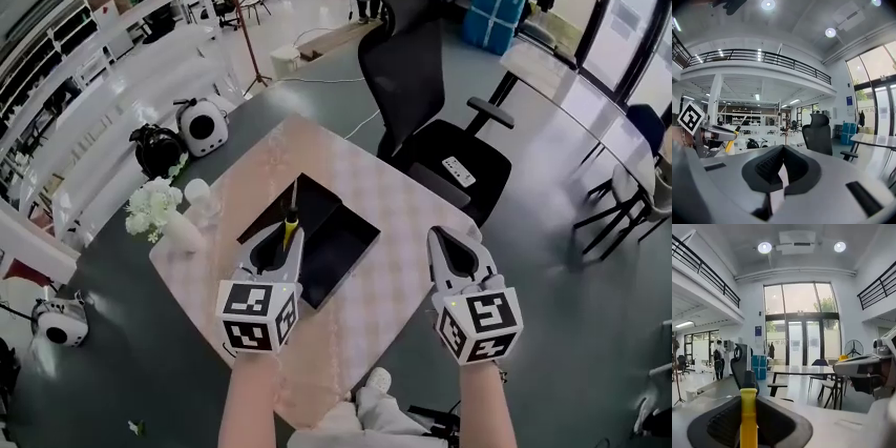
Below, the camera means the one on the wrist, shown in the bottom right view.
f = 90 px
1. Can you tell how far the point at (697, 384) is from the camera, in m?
2.070 meters
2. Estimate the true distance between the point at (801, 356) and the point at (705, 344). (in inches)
214.6 inches
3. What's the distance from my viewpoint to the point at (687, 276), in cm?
111.4 centimeters
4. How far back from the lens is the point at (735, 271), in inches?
151.1 inches
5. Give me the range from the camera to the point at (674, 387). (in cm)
138.4 centimeters
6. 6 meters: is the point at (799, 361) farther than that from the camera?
no
